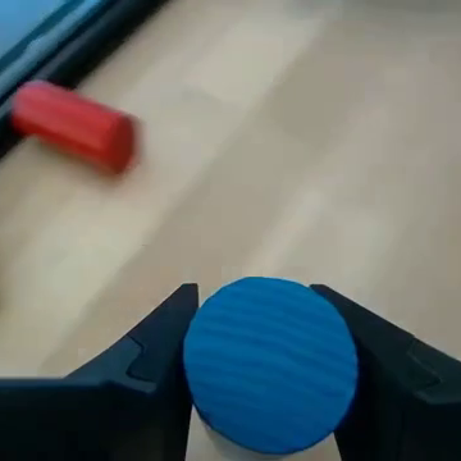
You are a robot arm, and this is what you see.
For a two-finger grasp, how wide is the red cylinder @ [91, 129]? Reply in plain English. I'd estimate 27 mm.
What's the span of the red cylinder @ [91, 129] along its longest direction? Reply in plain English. About 66 mm, I think.
